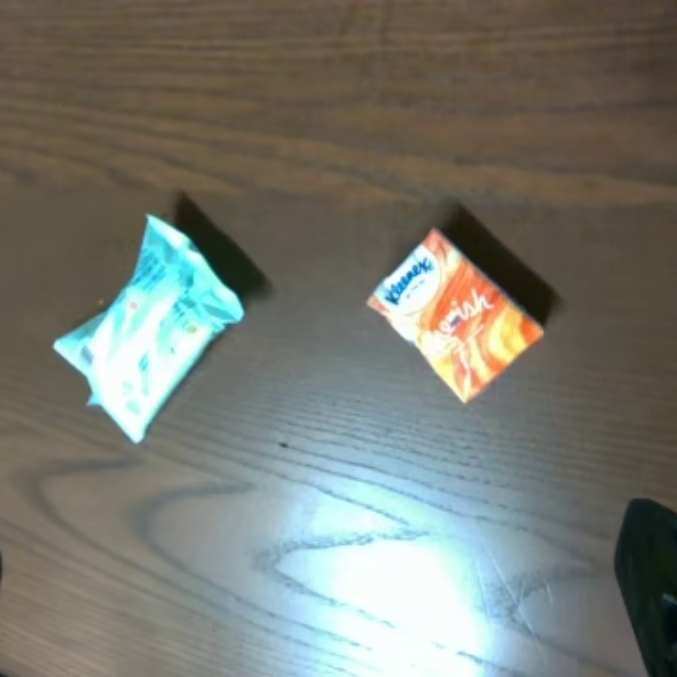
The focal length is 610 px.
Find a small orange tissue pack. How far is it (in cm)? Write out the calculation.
Pixel: (446, 309)
Endpoints: (403, 265), (506, 367)
Size in pixels = √((506 − 403)² + (367 − 265)²) = 145 px
Real size ≈ 6.9 cm
Depth = focal length × real size ÷ size in pixels = 610 × 6.9 ÷ 145 = 29.0 cm
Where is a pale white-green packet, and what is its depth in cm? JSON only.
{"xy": [138, 346], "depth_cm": 36.8}
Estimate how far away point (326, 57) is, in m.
0.342
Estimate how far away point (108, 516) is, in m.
0.423
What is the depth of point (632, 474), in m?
0.299
